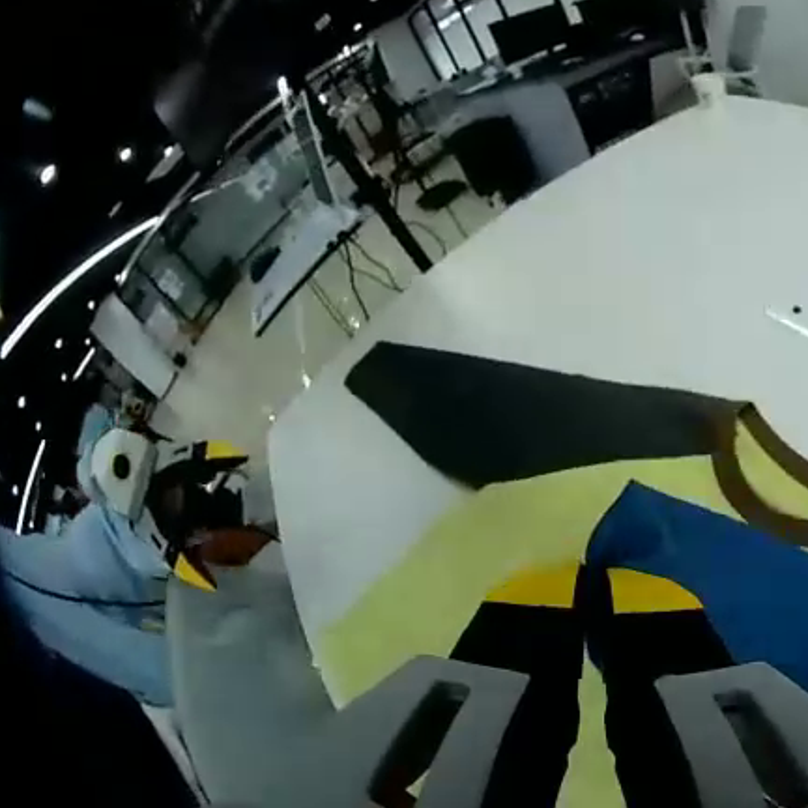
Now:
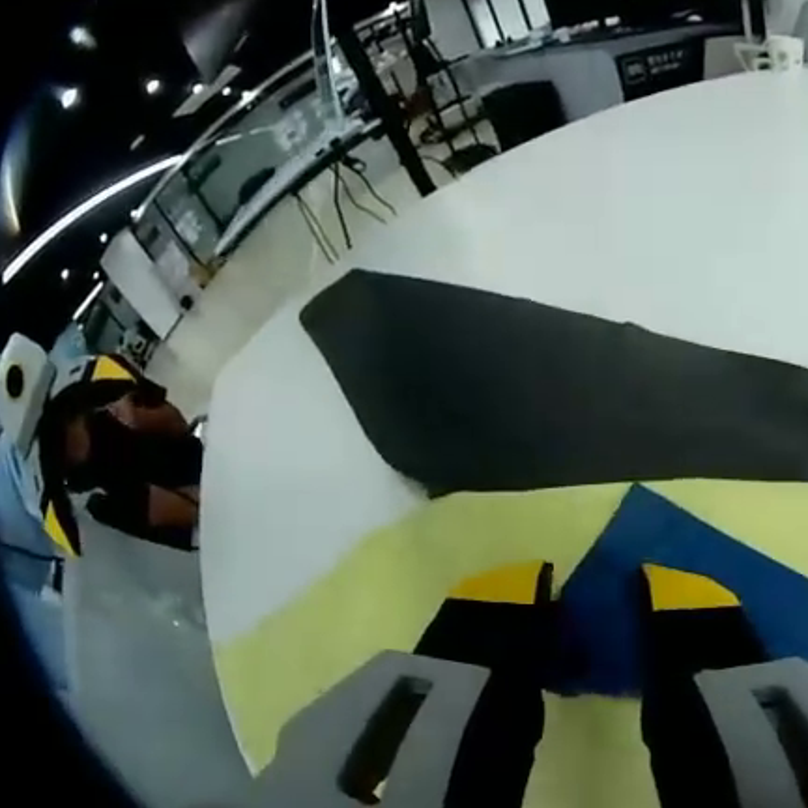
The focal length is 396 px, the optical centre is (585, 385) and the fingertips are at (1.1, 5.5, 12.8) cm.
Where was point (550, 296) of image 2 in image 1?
[530, 357]
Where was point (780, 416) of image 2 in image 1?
[667, 421]
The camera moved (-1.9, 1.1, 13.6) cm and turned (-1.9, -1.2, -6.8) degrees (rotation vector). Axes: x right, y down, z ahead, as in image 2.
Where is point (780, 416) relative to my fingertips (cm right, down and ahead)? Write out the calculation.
Same point in image 1: (667, 421)
Lens distortion: too large to triangulate
Depth ≈ 15.5 cm
Right of the camera ≈ 8.4 cm
Down from the camera ≈ 1.3 cm
From the fingertips = (right, down, depth) - fingertips = (8.4, 1.3, 15.5) - (1.1, 5.5, 12.8) = (7.3, -4.2, 2.7) cm
Between the fingers? no
